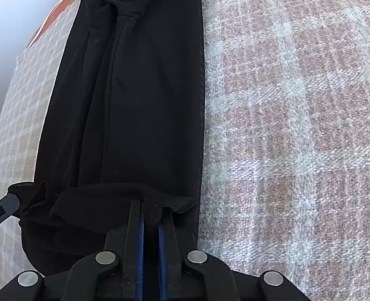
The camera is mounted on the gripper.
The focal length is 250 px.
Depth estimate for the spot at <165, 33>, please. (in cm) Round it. ~18 centimetres
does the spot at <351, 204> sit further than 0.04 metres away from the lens Yep
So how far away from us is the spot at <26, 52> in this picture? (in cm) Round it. ~52 centimetres
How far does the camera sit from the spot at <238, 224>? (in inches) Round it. ~5 inches
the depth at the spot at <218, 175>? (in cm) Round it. ~13 centimetres
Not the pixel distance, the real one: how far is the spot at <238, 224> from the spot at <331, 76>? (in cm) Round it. ~9 centimetres
